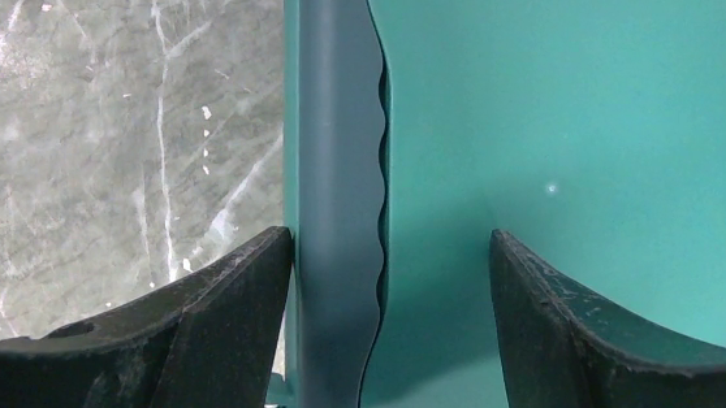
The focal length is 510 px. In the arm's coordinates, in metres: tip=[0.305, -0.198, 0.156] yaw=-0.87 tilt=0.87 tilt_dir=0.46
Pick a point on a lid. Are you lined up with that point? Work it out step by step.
Lid: pixel (557, 125)
Spot straight below the gripper: (415, 244)
Gap right in the picture ≈ 0.042 m
Gap up in the picture ≈ 0.035 m
Picture right, in the arm's axes = (cos(yaw), sin(yaw)) = (cos(-0.87), sin(-0.87)) = (0.645, -0.764)
Picture up, in the arm's axes = (-sin(yaw), cos(yaw)) = (0.764, 0.645)
Move = gap right * picture right + gap up * picture up = 0.042 * (0.645, -0.764) + 0.035 * (0.764, 0.645) = (0.054, -0.010) m
Goal = tip + move = (0.305, -0.198) + (0.054, -0.010) = (0.359, -0.208) m
Length of the move = sqrt(0.054^2 + (-0.010)^2) = 0.055 m
Lined up (within 0.02 m)? 0.055 >= 0.02, so no
